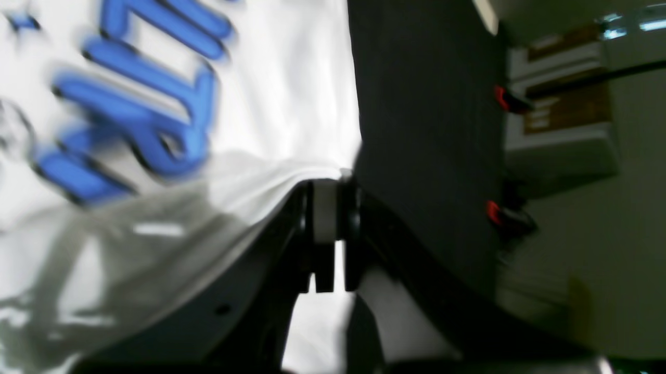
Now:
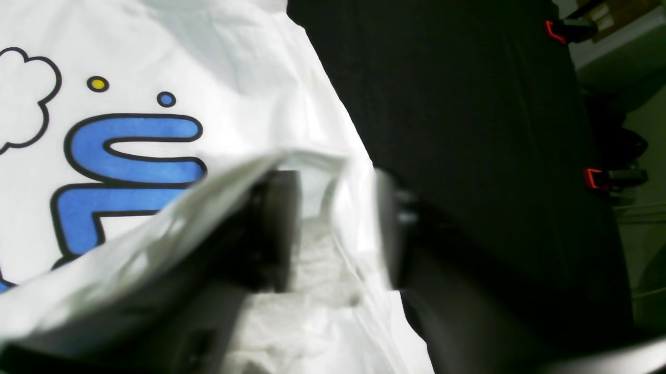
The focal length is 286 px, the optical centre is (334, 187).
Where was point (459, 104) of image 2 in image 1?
[426, 109]
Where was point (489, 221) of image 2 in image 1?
[417, 201]
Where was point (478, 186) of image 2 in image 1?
[419, 173]
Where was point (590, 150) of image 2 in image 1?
[498, 192]
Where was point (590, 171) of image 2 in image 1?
[492, 204]
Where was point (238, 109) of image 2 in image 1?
[275, 13]
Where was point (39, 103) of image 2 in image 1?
out of view
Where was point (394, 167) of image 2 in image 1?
[368, 124]
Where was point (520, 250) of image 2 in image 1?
[430, 233]
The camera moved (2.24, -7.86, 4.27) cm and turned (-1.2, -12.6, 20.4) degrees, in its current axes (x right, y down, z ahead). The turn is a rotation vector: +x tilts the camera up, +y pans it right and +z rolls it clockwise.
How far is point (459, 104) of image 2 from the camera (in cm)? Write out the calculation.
Match in image 1: (426, 109)
Lens distortion: small
Corrected for the turn = (426, 109) rotated by (1.2, 12.6, -20.4) degrees = (462, 54)
Shift in y = 54 - 104 = -50 px
Pixels from centre = 54 - 187 = -133 px
Depth = (focal length · move down - pixels from centre · move ahead) / shift = (286 · (-7.86) - (-133) · 4.27) / (-50) = (-2247.96 - (-567.91)) / (-50) = -1680.05 / (-50) = 33.6 cm
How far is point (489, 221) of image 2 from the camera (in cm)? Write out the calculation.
Match in image 1: (417, 201)
Lens distortion: small
Corrected for the turn = (417, 201) rotated by (1.2, 12.6, -20.4) degrees = (488, 152)
Shift in y = 152 - 221 = -69 px
Pixels from centre = 152 - 187 = -35 px
Depth = (focal length · move down - pixels from centre · move ahead) / shift = (286 · (-7.86) - (-35) · 4.27) / (-69) = (-2247.96 - (-149.45)) / (-69) = -2098.51 / (-69) = 30.4 cm
